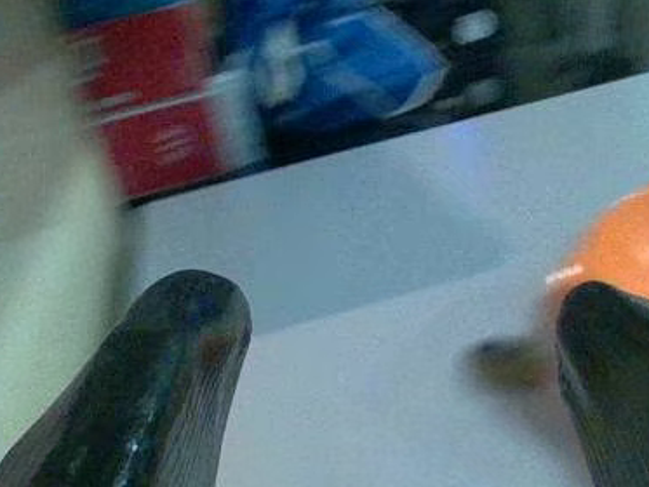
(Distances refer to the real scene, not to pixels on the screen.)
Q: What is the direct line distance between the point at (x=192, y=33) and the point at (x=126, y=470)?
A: 32.6 in
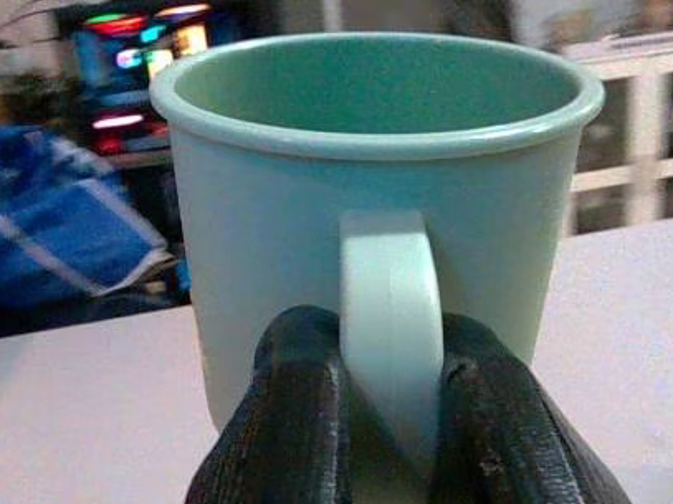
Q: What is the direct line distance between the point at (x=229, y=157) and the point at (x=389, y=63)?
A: 2.8 in
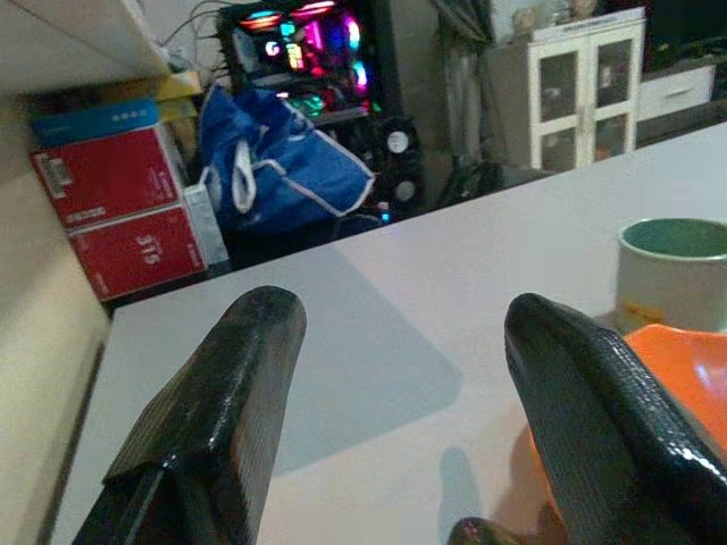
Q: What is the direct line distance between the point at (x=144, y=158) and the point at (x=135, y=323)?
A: 8.7 in
